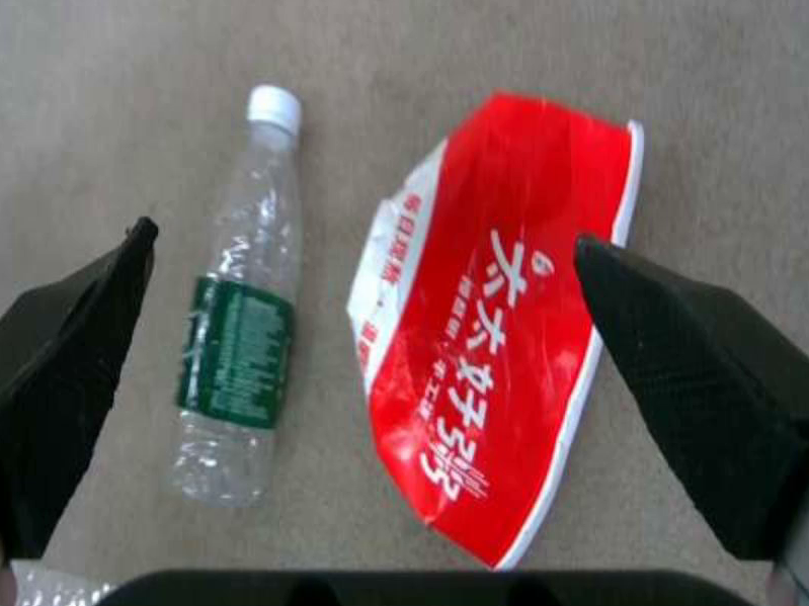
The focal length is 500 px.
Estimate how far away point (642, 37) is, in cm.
23.0
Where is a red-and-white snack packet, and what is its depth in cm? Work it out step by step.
Position in the image: (490, 327)
Edges: (349, 294), (599, 353)
Size in the image = √((599 − 349)² + (353 − 294)²) = 257 px
True size ≈ 10.2 cm
Depth = focal length × true size ÷ size in the image = 500 × 10.2 ÷ 257 = 19.8 cm
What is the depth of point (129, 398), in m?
0.326
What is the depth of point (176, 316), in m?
0.319
